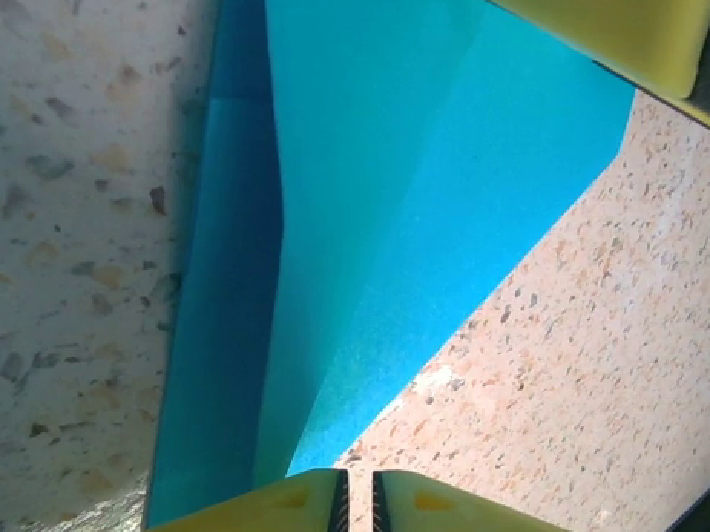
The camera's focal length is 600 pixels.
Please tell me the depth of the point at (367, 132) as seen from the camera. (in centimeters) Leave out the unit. 8.9
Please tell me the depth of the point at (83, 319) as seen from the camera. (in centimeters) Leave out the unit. 7.3
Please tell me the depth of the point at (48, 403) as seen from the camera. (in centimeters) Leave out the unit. 7.4
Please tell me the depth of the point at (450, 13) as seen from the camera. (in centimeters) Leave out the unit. 9.0
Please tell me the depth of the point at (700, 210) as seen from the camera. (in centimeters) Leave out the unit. 18.2
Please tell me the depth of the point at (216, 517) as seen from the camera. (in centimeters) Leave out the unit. 7.2
